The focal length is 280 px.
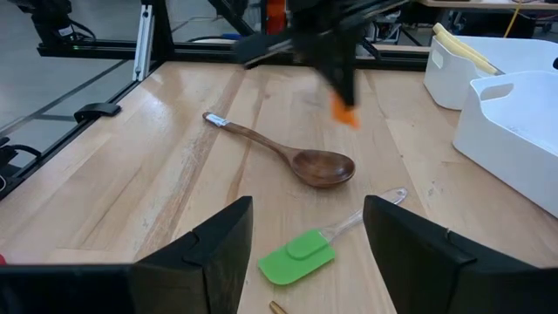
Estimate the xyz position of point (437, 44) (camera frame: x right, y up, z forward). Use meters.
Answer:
(0.257, 0.189, 0.459)

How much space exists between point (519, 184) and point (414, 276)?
30.9cm

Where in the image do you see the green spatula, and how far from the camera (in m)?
(297,256), 0.223 m

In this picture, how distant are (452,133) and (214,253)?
41.8 centimetres

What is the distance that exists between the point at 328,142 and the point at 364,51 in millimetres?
325

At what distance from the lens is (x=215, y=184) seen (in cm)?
29.8

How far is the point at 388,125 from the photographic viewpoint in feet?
1.322

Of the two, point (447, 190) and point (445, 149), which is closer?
point (447, 190)

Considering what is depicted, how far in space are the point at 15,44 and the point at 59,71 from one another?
3.978ft

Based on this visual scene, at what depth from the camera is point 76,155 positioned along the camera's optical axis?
13.09 inches

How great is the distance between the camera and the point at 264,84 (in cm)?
51.2

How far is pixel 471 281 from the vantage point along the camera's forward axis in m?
0.054

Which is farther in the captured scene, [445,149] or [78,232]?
[445,149]

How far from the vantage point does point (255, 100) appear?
1.506ft

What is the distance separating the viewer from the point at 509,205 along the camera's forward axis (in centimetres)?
28.1

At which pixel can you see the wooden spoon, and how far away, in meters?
[296, 157], 0.312 meters

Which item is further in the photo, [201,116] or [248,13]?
[248,13]

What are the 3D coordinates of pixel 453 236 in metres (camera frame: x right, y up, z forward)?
(0.044, -0.020, 0.071)

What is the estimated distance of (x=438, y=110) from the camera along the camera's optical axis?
443 mm
